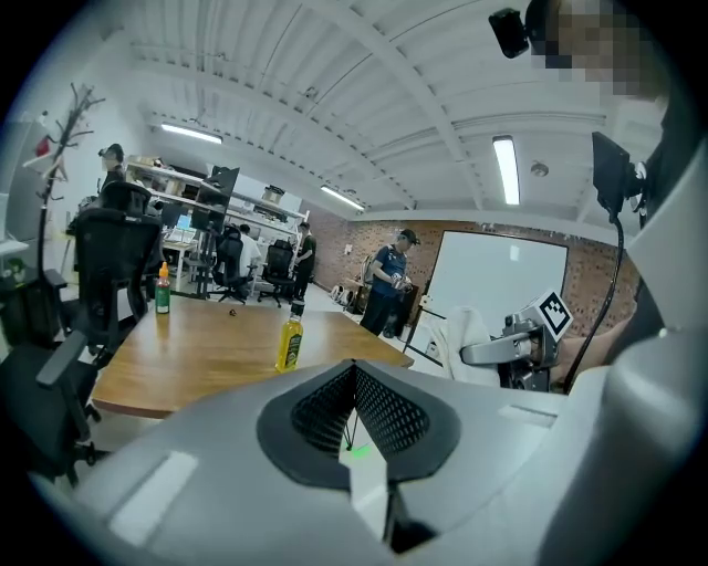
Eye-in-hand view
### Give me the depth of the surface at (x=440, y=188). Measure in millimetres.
~2756 mm.

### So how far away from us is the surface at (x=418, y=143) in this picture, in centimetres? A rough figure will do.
~184 cm.

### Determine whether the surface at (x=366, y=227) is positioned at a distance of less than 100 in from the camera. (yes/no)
No.

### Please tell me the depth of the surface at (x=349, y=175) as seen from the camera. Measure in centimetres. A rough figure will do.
~329 cm.

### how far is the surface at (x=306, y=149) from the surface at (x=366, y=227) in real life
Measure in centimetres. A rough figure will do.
~260 cm.

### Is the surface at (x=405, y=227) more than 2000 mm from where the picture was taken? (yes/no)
Yes.

